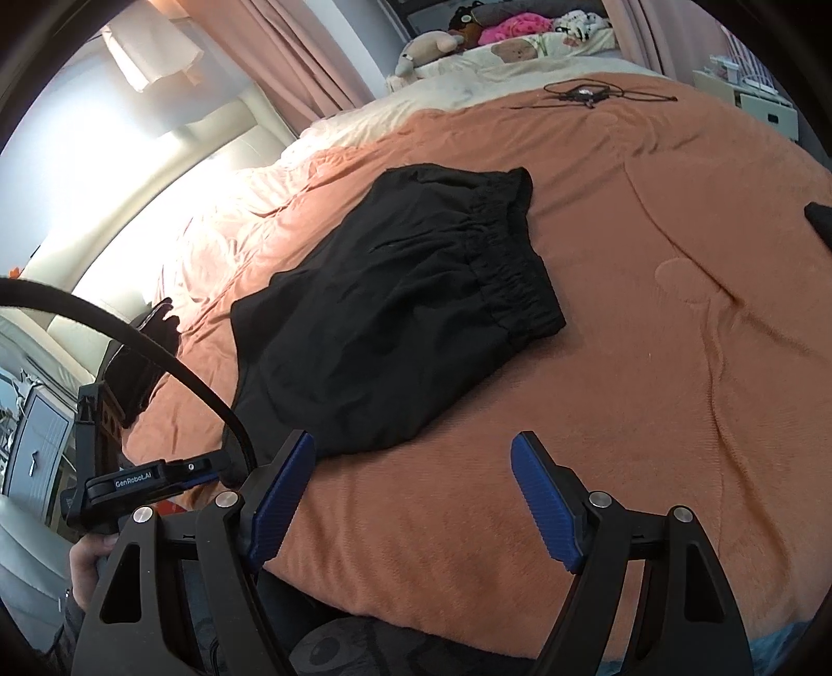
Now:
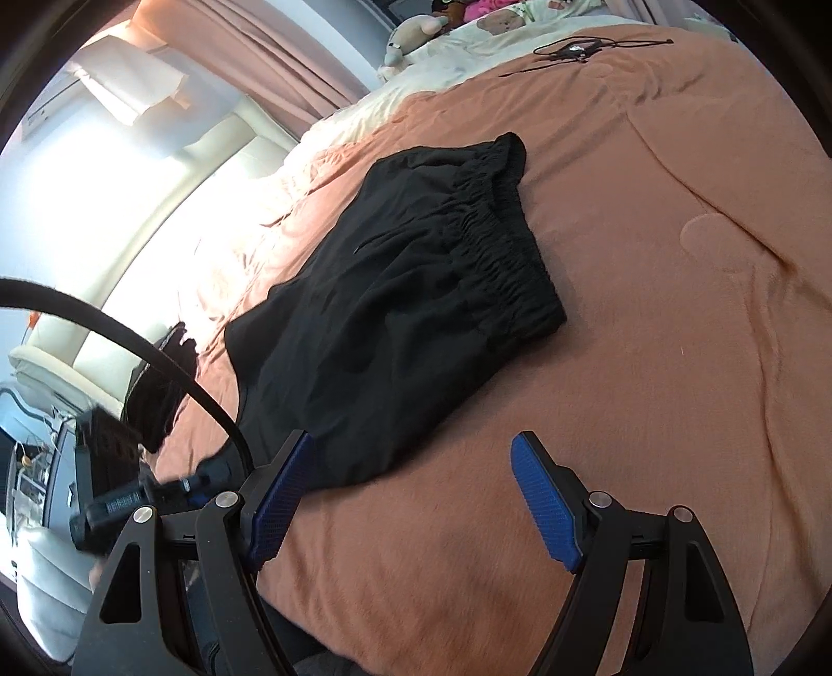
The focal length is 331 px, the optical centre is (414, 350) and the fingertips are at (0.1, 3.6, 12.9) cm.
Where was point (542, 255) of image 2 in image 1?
[548, 275]
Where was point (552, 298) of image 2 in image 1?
[556, 308]
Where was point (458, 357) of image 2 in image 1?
[484, 344]
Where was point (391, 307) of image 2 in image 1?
[418, 301]
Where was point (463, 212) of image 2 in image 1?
[481, 232]
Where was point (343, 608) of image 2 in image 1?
[367, 563]
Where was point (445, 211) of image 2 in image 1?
[464, 228]
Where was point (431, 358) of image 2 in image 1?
[458, 344]
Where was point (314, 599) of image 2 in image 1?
[334, 560]
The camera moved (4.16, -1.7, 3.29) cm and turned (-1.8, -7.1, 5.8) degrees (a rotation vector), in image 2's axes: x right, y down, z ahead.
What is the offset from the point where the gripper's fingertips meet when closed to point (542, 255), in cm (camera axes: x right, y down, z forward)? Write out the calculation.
In image 1: (548, 275)
Lens distortion: small
Without the rotation = (548, 275) rotated by (1.8, 7.1, -5.8) degrees = (590, 243)
Disparity in x = 590 − 542 = 48 px
Pixels from centre = 590 − 414 = 176 px
Depth = (focal length × move right − pixels from centre × move ahead) ÷ disparity = (331 × 4.16 − 176 × 3.29) ÷ 48 = (1376.96 − 579.04) ÷ 48 = 797.92 ÷ 48 = 16.6 cm
Right of the camera ≈ 7.0 cm
Down from the camera ≈ -5.3 cm
From the fingertips = (right, down, depth) − fingertips = (7.0, -5.3, 16.6) − (0.1, 3.6, 12.9) = (6.9, -8.9, 3.7) cm
Would the fingertips close on that exact spot? no
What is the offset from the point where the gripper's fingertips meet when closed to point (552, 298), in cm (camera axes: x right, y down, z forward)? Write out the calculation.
In image 1: (556, 308)
Lens distortion: too large to triangulate
Depth ≈ 14.4 cm
Right of the camera ≈ 6.5 cm
Down from the camera ≈ -2.5 cm
From the fingertips = (right, down, depth) − fingertips = (6.5, -2.5, 14.4) − (0.1, 3.6, 12.9) = (6.4, -6.1, 1.5) cm
Would the fingertips close on that exact spot? no
